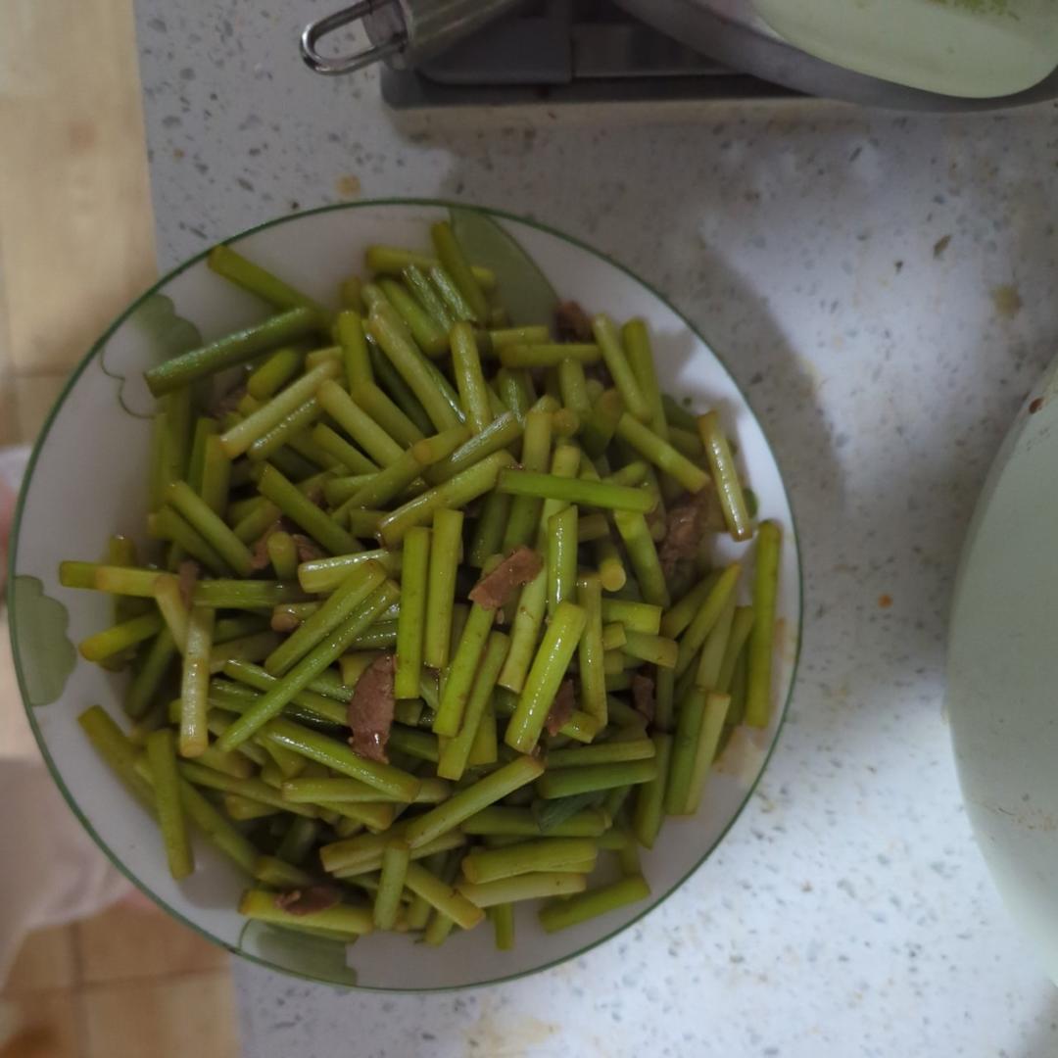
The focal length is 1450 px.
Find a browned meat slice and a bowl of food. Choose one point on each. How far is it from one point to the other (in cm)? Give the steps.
Browned meat slice: at (372, 709), depth ≈ 40.0 cm
Bowl of food: at (406, 598), depth ≈ 39.6 cm
Difference across the image ≈ 3.2 cm
Depth difference = 40.0 − 39.6 = 0.4 cm
Total distance = √(difference across the image² + depth difference²) = √(3.2² + 0.4²) = 3.2 cm
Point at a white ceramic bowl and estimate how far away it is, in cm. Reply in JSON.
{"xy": [116, 503], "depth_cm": 41.6}
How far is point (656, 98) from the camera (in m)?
0.46
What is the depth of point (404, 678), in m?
0.40
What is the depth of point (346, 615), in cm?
40.0
